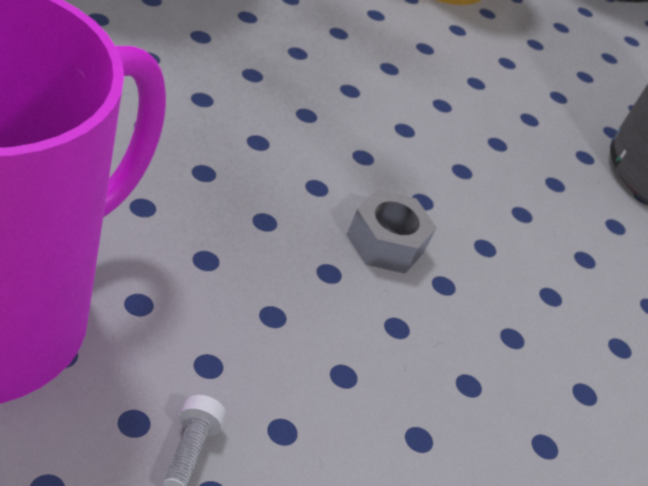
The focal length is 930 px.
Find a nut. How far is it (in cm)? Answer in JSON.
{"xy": [397, 220], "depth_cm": 42.3}
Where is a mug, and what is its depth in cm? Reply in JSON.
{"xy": [61, 176], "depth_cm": 25.2}
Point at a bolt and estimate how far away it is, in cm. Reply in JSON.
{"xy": [198, 427], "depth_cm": 31.5}
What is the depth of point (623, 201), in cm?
49.3
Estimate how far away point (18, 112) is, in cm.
31.8
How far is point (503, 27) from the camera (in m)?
0.59
